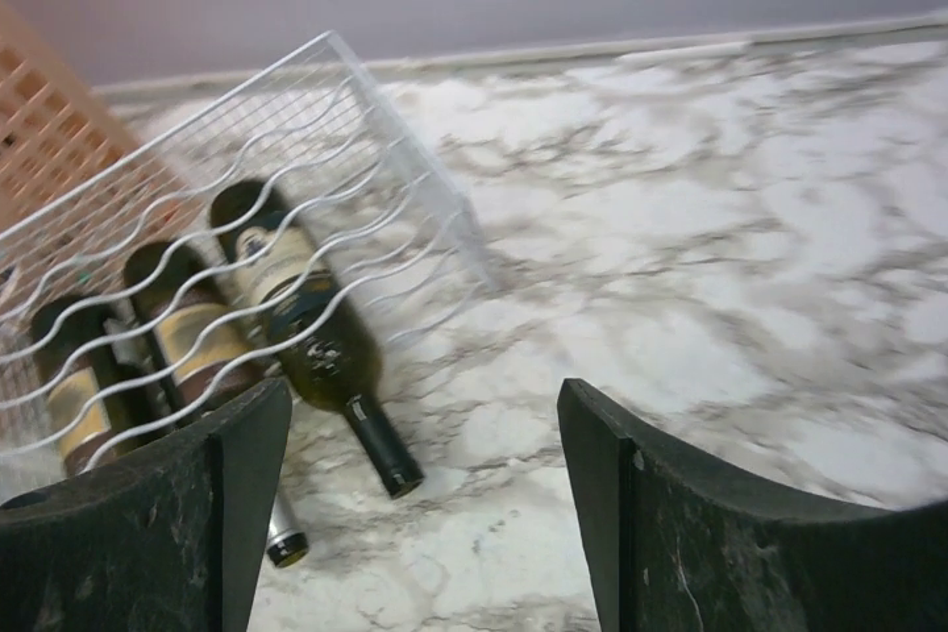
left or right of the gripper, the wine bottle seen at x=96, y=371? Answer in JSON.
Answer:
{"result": "left"}
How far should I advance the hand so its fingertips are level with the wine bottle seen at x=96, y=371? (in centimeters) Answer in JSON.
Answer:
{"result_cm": 17.2}
